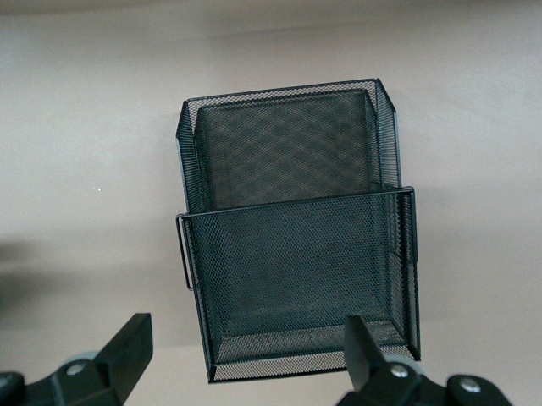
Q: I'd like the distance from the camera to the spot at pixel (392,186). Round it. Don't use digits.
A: thirty-nine centimetres
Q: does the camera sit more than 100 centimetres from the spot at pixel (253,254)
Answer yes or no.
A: no
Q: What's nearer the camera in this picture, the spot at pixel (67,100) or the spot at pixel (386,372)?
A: the spot at pixel (386,372)
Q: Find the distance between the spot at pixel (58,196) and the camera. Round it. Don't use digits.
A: fifty centimetres
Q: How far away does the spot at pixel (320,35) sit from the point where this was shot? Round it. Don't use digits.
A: forty-six centimetres
